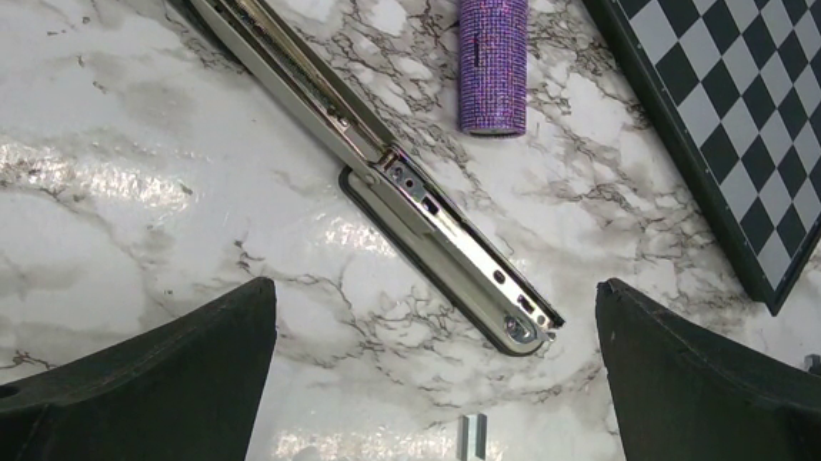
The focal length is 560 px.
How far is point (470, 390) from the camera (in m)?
0.323
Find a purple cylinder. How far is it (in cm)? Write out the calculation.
Location: (493, 0)
Endpoints: (459, 3), (527, 3)
Size in pixels = 527 - 459 = 68 px
Actual size ≈ 3.8 cm
Distance = focal length * actual size / size in pixels = 560 * 3.8 / 68 = 31.3 cm
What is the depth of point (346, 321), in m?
0.287
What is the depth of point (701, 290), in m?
0.435
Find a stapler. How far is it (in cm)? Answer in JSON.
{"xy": [329, 107], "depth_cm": 26.2}
